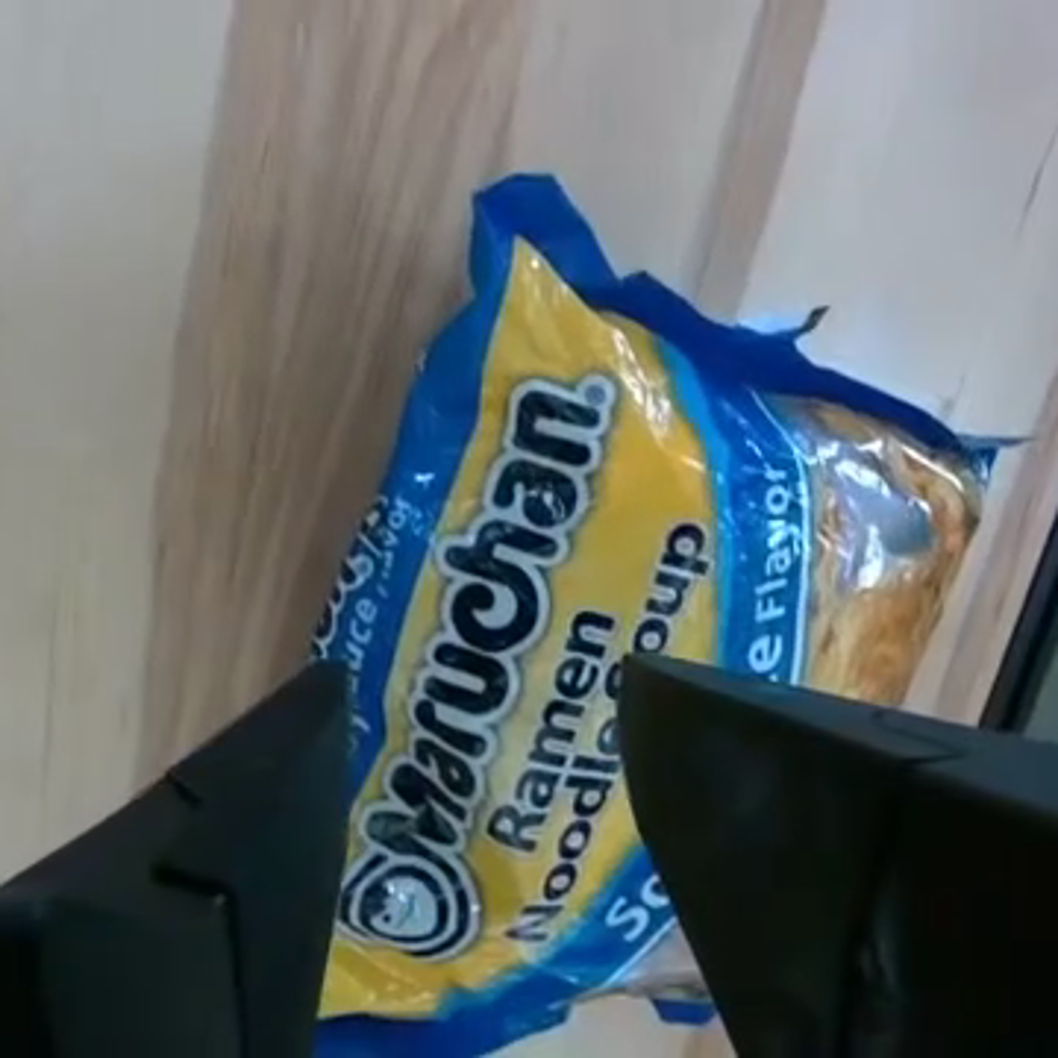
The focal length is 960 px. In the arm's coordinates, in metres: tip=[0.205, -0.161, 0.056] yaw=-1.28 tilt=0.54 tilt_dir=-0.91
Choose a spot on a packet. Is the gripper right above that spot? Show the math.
Packet: at (548, 624)
Spot straight below the gripper: (350, 634)
Error right in the picture ≈ 0.023 m
Error up in the picture ≈ 0.001 m
Picture right, in the arm's axes = (cos(yaw), sin(yaw)) = (cos(-1.28), sin(-1.28)) = (0.287, -0.958)
Picture up, in the arm's axes = (-sin(yaw), cos(yaw)) = (0.958, 0.287)
Move = error right · picture right + error up · picture up = 0.023 · (0.287, -0.958) + 0.001 · (0.958, 0.287) = (0.008, -0.022) m
Target = tip + move = (0.205, -0.161) + (0.008, -0.022) = (0.213, -0.183) m
Distance to move = √(0.008² + (-0.022)²) = 0.023 m
Lined up (within 0.02 m)? 0.023 ≥ 0.02, so no
